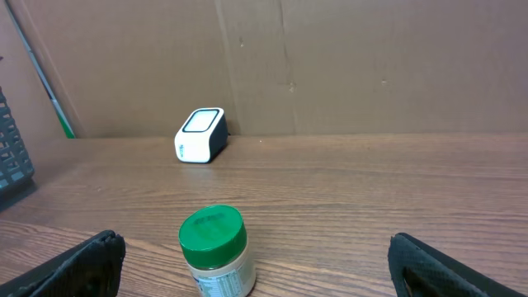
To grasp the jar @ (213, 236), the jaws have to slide left.
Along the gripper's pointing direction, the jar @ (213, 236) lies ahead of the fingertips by 0.123 metres.
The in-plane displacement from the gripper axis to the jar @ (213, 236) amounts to 0.047 metres left and 0.111 metres down.
